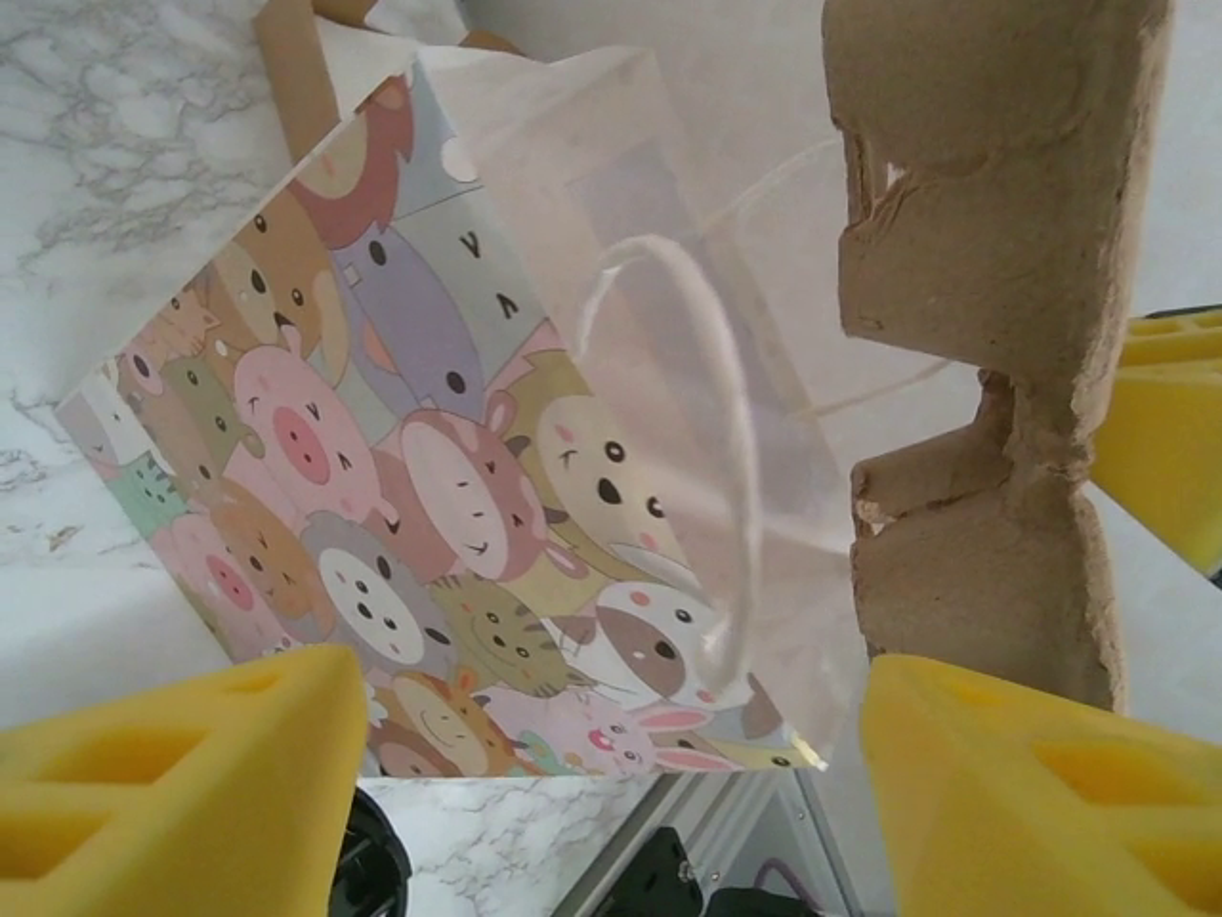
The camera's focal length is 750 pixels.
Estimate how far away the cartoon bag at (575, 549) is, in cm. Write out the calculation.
Physical size ≈ 20.2 cm
Edges: (301, 165), (732, 768)
Apparent size = sqrt((732 - 301)^2 + (768 - 165)^2) = 741 px
Depth = focal length * physical size / apparent size = 750 * 20.2 / 741 = 20.4 cm
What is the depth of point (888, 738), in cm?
8.7
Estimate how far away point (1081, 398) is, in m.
0.120
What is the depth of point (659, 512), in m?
0.179
